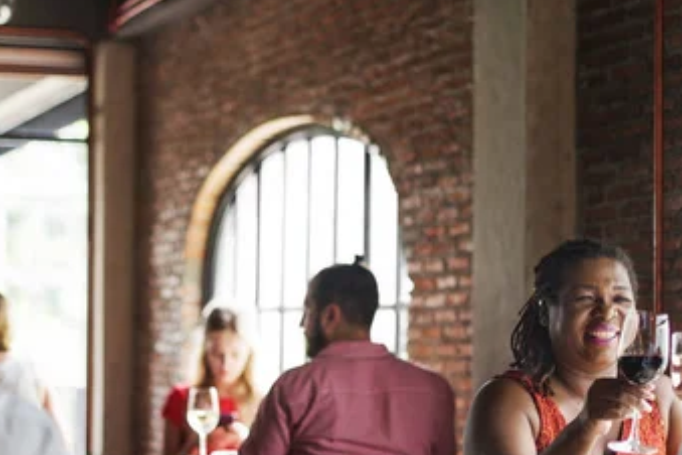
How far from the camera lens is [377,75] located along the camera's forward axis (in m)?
7.27

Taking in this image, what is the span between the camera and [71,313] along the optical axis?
10564mm

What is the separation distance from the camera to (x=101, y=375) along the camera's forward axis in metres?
10.3

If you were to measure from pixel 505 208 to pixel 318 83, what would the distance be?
224 centimetres

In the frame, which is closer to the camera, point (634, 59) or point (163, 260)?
point (634, 59)

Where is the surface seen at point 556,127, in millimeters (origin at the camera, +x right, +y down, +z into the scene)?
(726, -336, 5714)

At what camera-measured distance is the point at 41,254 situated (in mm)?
10485

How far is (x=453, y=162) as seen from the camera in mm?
6558

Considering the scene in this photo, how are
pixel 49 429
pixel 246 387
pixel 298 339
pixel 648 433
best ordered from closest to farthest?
1. pixel 49 429
2. pixel 648 433
3. pixel 246 387
4. pixel 298 339

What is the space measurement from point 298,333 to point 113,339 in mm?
2133

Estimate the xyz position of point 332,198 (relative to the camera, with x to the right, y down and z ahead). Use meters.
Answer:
(-0.04, -0.14, 8.06)

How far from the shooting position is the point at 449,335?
6616 millimetres

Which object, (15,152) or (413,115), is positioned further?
(15,152)

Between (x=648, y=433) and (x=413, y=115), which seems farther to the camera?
(x=413, y=115)

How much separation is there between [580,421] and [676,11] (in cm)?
239

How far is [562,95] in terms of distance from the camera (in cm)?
572

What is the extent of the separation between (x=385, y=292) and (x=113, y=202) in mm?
3383

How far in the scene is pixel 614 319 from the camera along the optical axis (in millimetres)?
3652

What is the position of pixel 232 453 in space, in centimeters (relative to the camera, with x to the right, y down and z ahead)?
(-37, 78, 581)

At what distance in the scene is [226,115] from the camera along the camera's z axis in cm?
903

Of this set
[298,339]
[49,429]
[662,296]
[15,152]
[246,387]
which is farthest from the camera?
[15,152]

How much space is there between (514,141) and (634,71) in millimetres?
549

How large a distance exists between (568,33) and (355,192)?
2.27m
